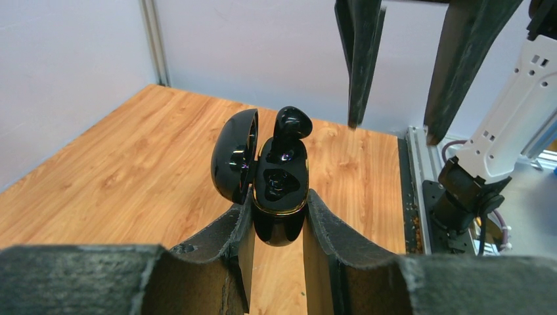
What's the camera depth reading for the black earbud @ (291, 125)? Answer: 0.130 m
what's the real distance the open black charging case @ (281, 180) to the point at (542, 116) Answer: 0.394 m
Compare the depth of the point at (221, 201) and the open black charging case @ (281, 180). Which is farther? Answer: The point at (221, 201)
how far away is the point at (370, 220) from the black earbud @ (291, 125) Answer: 0.440 m
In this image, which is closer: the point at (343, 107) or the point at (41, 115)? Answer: The point at (41, 115)
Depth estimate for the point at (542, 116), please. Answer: 0.342 m
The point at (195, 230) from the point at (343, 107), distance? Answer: 0.510 m
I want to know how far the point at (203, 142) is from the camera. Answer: 0.645 m
